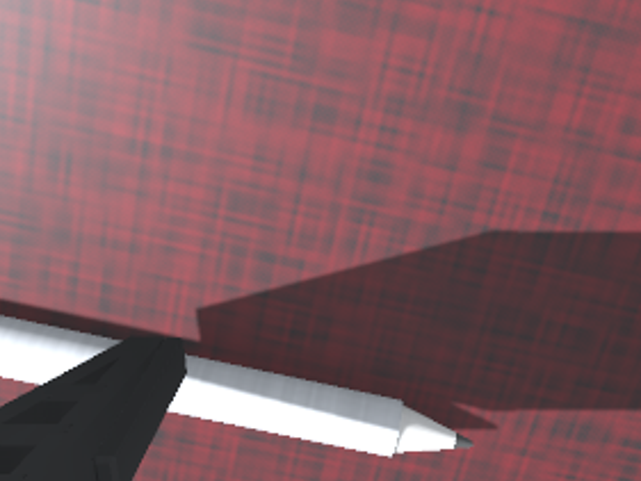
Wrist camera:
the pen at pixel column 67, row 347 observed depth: 110 millimeters.
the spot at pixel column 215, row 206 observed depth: 105 millimeters.
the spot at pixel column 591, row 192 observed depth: 98 millimeters.
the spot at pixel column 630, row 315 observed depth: 105 millimeters.
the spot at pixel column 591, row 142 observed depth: 95 millimeters.
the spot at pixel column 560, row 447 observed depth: 116 millimeters.
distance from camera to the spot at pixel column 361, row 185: 101 millimeters.
